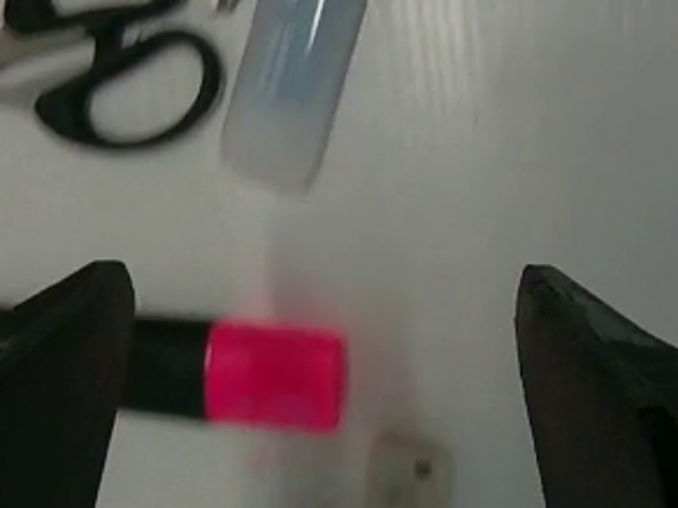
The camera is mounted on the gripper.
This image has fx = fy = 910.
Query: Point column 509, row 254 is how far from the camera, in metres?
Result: 0.222
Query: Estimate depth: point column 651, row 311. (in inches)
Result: 8.6
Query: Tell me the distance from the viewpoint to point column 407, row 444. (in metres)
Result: 0.234
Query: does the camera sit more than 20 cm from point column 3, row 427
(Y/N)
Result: N
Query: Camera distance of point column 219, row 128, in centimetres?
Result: 22.9
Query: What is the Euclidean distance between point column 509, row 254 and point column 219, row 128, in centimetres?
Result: 7.9
